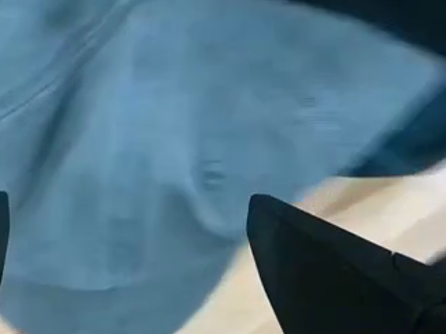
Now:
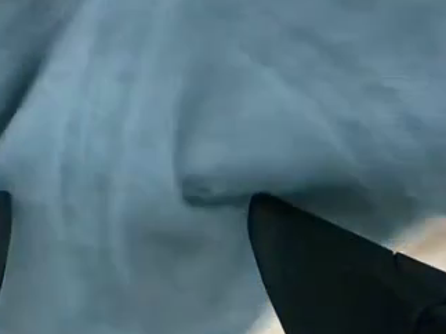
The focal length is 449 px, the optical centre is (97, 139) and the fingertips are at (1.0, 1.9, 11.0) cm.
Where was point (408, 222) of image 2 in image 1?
[314, 183]
